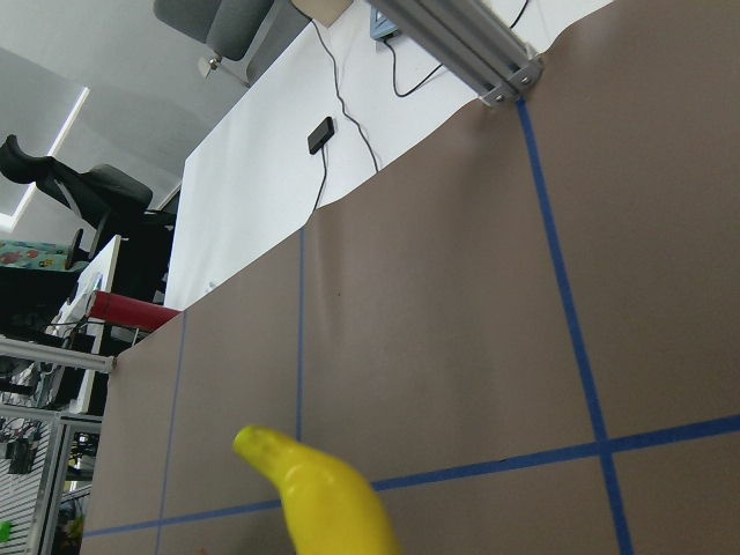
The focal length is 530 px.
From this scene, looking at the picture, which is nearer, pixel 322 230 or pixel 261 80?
pixel 322 230

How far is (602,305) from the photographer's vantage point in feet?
1.470

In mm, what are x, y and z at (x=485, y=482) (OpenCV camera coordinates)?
(104, 188, 483)

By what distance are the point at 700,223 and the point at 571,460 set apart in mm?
211

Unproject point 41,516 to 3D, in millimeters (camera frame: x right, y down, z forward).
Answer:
(-1024, 750, 1651)

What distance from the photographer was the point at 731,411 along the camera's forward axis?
360mm

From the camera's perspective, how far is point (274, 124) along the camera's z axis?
1.299 metres

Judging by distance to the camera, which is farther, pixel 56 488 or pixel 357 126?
pixel 56 488

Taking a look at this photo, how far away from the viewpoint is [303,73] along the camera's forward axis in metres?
1.255

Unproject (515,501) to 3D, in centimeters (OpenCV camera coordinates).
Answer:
(12.4, 19.4, 45.7)

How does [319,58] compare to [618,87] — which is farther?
[319,58]

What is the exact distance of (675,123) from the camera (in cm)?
44.4

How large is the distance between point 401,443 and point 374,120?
61.7 centimetres

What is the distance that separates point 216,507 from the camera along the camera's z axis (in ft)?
2.656

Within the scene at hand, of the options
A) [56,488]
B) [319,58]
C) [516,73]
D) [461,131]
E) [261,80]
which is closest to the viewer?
[516,73]

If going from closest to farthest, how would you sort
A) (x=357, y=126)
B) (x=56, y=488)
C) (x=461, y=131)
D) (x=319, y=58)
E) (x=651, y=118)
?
(x=651, y=118) → (x=461, y=131) → (x=357, y=126) → (x=319, y=58) → (x=56, y=488)

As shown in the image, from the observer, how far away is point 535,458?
45.4 centimetres

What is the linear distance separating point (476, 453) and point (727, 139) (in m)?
0.336

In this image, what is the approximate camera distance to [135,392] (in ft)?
3.920

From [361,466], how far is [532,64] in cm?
47.4

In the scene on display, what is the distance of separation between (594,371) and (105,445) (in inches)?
46.26

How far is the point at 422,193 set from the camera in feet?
2.158

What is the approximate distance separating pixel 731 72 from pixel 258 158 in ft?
3.481
